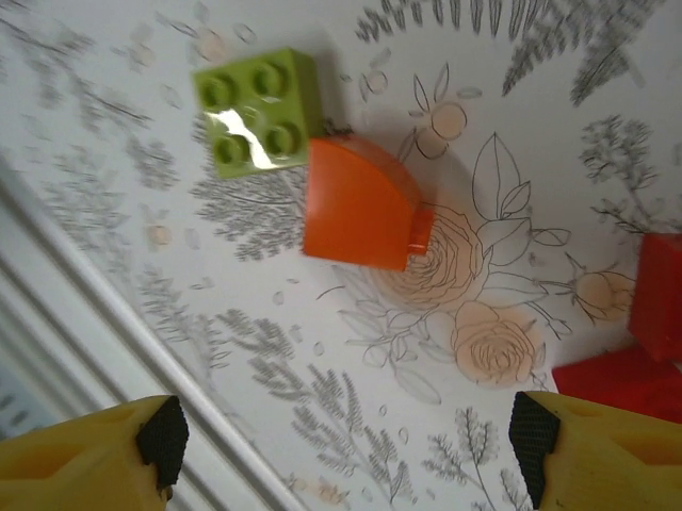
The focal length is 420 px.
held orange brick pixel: Not in view.
measured depth of the green brick: 11.7 centimeters.
can see the orange brick: Yes.
